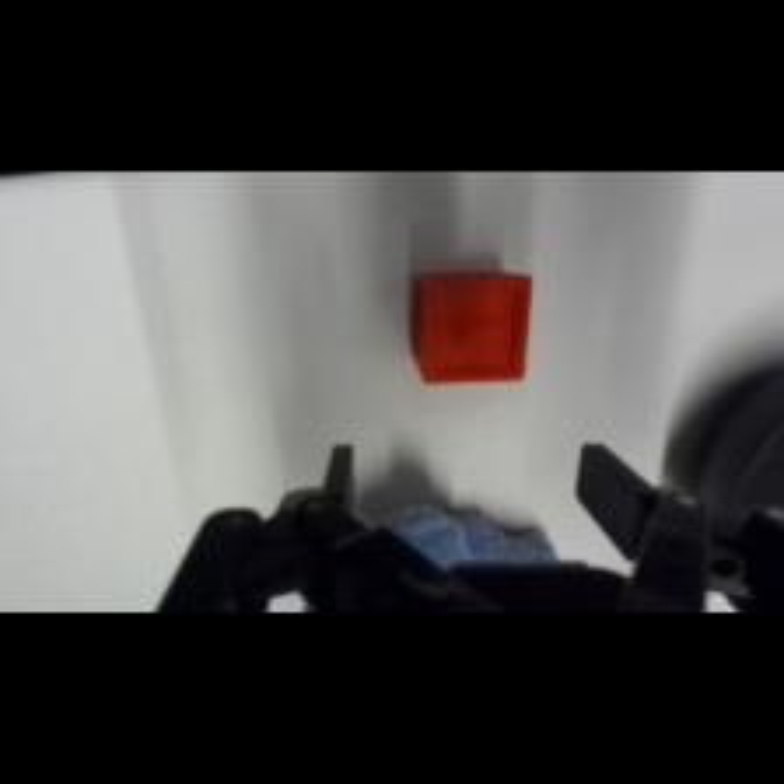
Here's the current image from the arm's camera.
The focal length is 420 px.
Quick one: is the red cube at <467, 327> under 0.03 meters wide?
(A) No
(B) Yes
A
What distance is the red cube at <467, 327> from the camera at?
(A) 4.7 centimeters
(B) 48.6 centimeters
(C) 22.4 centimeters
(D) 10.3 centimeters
C
